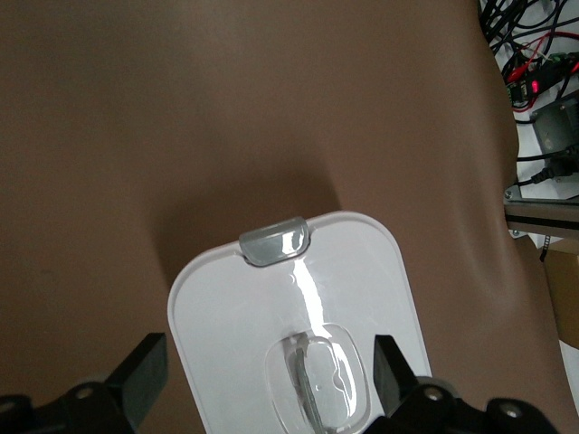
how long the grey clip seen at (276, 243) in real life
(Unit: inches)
2.5 inches, roughly.
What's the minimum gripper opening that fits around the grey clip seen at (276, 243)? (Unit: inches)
It's about 1.4 inches across.
